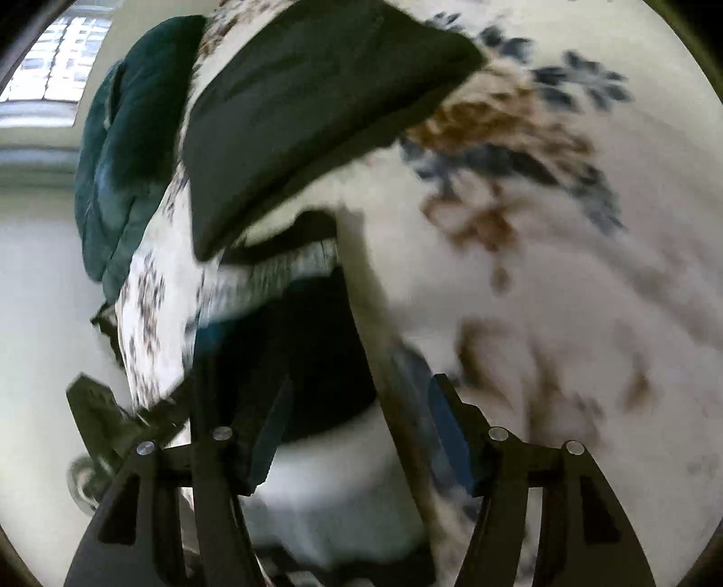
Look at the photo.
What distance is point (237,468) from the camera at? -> It's roughly 2.4 in from the lens.
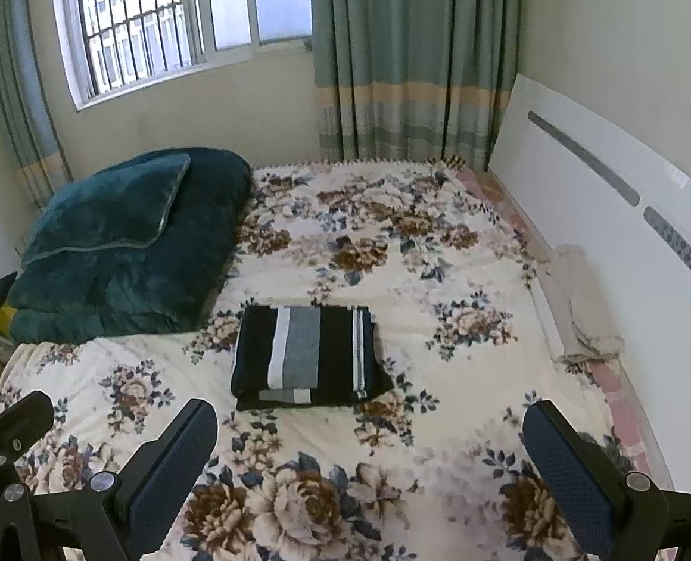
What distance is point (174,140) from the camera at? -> It's roughly 64.0 in from the lens.
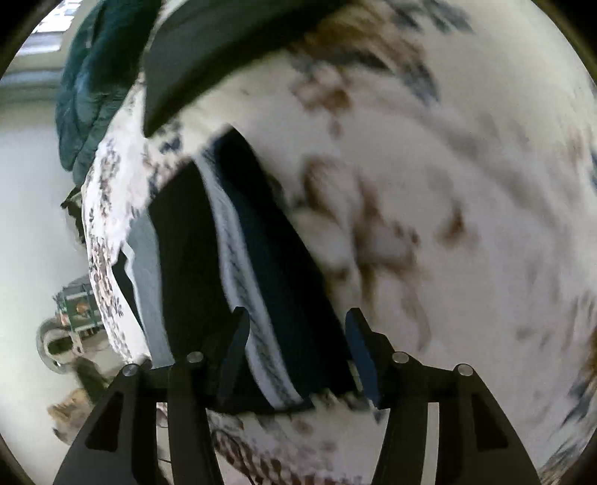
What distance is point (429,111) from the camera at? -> It's roughly 4.8 in from the lens.
